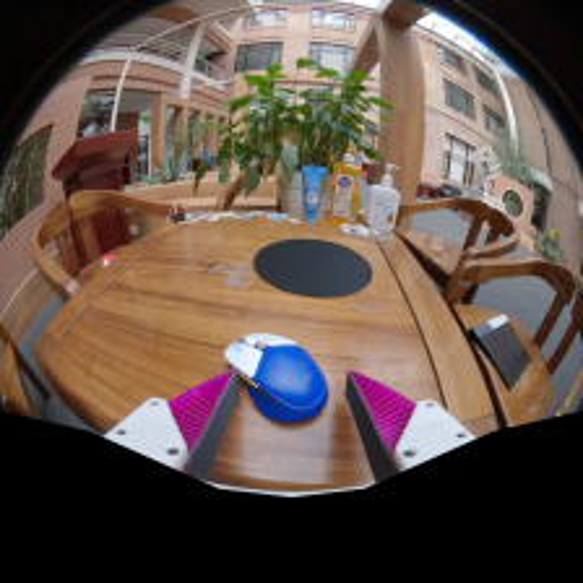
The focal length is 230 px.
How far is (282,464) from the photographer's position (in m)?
0.138

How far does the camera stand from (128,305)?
0.276 m

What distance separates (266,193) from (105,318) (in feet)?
5.811

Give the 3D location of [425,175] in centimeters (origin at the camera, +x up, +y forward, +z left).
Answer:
(332.6, 509.6, -386.1)

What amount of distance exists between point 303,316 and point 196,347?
137 mm

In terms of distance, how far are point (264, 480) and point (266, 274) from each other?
0.966 ft

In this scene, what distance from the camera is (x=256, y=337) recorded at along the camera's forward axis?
220mm

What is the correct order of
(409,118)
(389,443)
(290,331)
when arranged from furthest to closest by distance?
1. (409,118)
2. (290,331)
3. (389,443)

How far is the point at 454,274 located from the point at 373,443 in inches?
28.93

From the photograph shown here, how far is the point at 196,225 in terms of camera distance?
567 mm

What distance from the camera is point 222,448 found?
0.144 metres

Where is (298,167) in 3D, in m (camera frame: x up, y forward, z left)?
(0.568, 0.945, -0.028)

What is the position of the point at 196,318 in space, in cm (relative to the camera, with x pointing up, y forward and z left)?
(-3.6, 27.2, 12.2)

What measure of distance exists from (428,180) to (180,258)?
7061 mm

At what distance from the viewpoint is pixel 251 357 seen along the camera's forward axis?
0.196m

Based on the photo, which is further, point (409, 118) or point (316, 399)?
point (409, 118)

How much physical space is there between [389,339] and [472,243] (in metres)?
1.364

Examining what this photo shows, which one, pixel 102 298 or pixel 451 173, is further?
pixel 451 173

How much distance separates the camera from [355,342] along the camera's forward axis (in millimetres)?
256

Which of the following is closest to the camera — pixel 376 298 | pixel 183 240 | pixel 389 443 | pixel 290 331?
pixel 389 443

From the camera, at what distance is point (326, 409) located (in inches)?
7.21

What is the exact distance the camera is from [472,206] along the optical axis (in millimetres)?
1019

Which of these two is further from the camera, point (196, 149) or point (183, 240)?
point (196, 149)
